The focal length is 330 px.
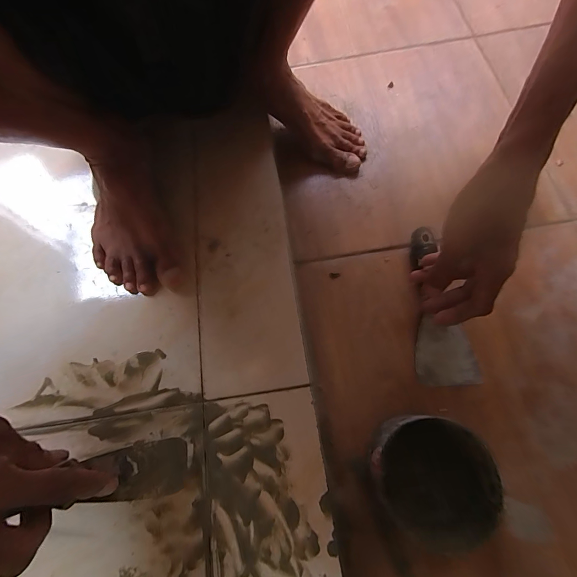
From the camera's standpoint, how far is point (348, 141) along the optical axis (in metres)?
0.510

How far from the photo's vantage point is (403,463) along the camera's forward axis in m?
0.363

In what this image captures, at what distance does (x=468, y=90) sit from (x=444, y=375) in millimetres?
484

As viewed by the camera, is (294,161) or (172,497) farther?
(294,161)

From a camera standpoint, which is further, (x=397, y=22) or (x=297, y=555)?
(x=397, y=22)

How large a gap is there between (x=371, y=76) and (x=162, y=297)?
1.719 ft

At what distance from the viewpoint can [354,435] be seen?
37.4 centimetres

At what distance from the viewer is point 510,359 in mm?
391

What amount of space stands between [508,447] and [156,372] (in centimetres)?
39.8

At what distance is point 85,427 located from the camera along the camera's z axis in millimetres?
358

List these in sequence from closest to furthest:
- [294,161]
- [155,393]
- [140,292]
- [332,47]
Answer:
[155,393]
[140,292]
[294,161]
[332,47]

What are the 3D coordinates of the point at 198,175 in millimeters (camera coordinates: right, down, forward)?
(-130, -164, 472)

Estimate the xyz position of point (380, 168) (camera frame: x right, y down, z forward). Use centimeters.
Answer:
(14.4, -18.7, 51.0)

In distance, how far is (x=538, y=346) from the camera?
1.294ft

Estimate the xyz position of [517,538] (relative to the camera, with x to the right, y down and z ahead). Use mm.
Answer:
(225, 246, 322)

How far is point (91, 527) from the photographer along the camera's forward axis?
1.054 ft

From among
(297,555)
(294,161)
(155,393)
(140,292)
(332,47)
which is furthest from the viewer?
(332,47)

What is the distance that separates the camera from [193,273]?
416 mm

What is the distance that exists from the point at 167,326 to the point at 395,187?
378 mm

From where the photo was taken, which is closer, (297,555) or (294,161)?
(297,555)

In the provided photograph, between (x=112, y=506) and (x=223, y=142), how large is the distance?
465 mm

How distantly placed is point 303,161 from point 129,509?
1.607 ft

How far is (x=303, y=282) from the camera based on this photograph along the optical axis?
0.447 m
